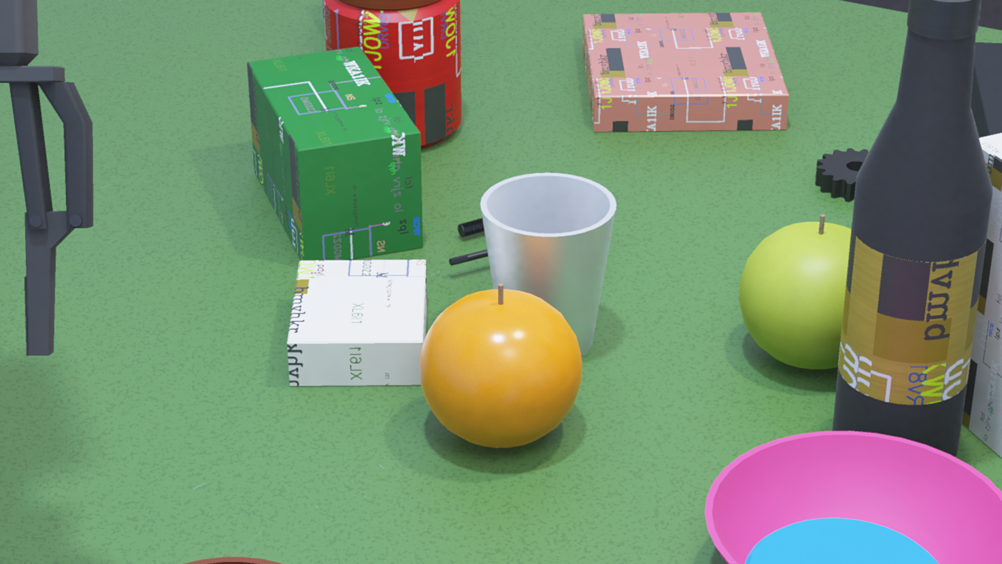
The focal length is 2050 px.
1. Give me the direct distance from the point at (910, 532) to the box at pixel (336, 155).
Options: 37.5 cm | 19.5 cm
37.5 cm
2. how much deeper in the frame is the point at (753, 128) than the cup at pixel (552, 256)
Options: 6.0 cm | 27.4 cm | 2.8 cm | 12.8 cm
27.4 cm
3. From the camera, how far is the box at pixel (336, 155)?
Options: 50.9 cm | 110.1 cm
110.1 cm
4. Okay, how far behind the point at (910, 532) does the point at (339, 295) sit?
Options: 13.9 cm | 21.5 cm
13.9 cm
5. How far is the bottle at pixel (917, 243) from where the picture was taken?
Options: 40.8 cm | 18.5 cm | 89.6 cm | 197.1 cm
89.6 cm
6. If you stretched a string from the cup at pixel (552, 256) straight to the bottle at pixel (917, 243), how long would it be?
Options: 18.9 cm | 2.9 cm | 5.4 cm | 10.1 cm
18.9 cm
